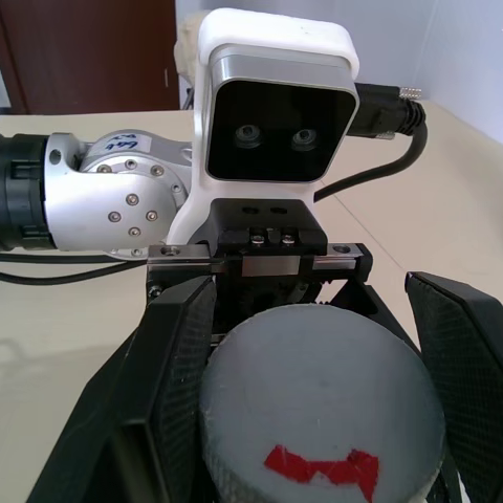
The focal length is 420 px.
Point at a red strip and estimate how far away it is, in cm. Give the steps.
Location: (361, 466)
Opposite edges: (273, 450), (376, 480)
Size in the image = √((376 − 273)² + (480 − 450)²) = 107 px
Actual size ≈ 1.7 cm
Distance from the camera = focal length × actual size / size in the image = 420 × 1.7 / 107 = 6.7 cm
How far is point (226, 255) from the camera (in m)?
0.123
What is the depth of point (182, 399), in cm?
7.1
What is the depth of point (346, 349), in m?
0.086
